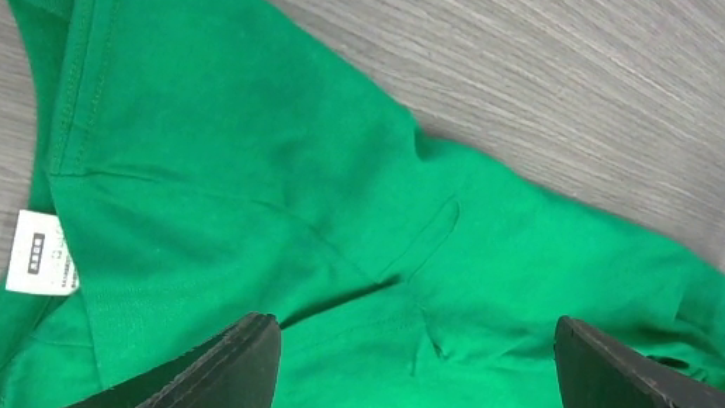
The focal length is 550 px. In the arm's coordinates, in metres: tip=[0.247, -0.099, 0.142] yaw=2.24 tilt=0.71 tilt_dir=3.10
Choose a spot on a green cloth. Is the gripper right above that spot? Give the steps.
Green cloth: pixel (225, 173)
Going straight down, the gripper lands at: (294, 221)
Offset right in the image ≈ -0.026 m
Offset up in the image ≈ 0.024 m
Image right, in the arm's axes = (cos(yaw), sin(yaw)) = (cos(2.24), sin(2.24)) = (-0.620, 0.784)
Image up, in the arm's axes = (-sin(yaw), cos(yaw)) = (-0.784, -0.620)
Move = offset right × image right + offset up × image up = -0.026 × (-0.620, 0.784) + 0.024 × (-0.784, -0.620) = (-0.003, -0.035) m
New position = tip + move = (0.247, -0.099) + (-0.003, -0.035) = (0.244, -0.134) m
Length of the move = √((-0.003)² + (-0.035)²) = 0.035 m
Lined up (within 0.02 m)? 0.035 ≥ 0.02, so no
